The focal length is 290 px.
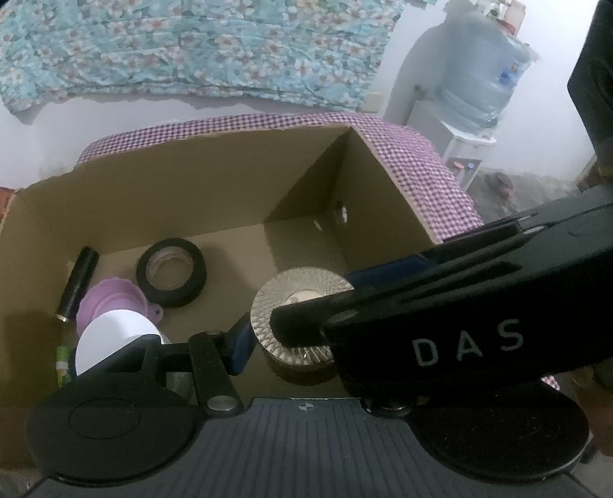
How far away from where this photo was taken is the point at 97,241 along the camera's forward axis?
221 mm

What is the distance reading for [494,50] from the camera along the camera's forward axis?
0.545 m

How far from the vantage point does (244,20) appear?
561mm

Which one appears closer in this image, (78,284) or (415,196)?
(78,284)

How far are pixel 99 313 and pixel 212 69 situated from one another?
74.4 centimetres

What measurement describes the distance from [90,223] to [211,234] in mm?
122

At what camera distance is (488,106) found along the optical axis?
2.264 feet

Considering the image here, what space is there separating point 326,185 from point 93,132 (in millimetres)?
900

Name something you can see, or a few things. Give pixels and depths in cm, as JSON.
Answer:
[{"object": "large bottle", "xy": [482, 84], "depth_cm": 64.4}, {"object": "blue flowered cloth", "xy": [191, 50], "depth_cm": 59.1}, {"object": "jar", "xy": [277, 295], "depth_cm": 13.2}]

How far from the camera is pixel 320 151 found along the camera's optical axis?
0.235 meters

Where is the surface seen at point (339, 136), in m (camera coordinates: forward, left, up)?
(0.226, -0.027, 0.098)

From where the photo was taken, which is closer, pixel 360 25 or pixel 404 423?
pixel 404 423

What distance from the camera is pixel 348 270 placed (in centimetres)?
27.2

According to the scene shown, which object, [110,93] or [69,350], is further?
[110,93]

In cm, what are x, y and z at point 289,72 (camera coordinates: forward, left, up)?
(73.1, 5.4, 53.6)

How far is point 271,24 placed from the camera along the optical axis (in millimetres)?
591

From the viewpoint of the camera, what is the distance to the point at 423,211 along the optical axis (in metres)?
0.339

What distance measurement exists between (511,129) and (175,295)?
1.576 metres
